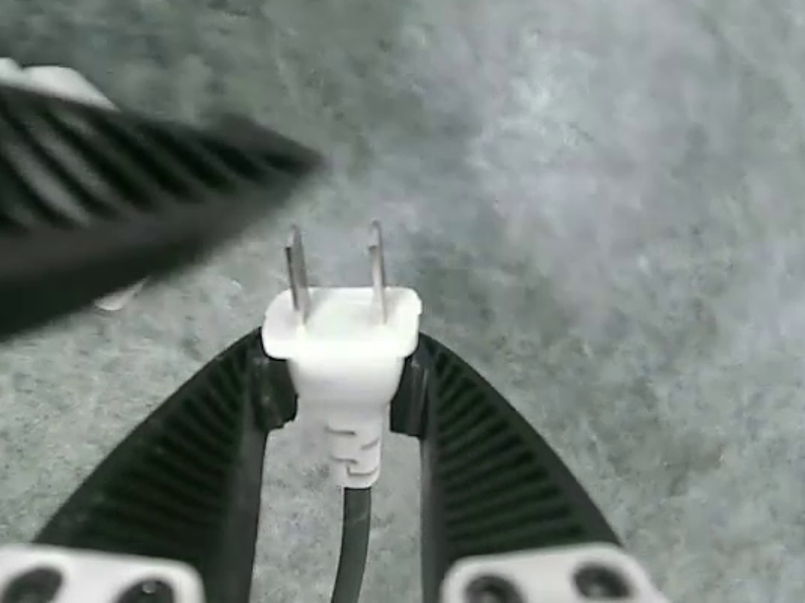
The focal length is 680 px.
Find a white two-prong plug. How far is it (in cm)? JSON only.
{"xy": [346, 340], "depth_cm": 11.3}
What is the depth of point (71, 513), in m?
0.080
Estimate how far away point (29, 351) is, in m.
0.172
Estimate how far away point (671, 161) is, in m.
0.178
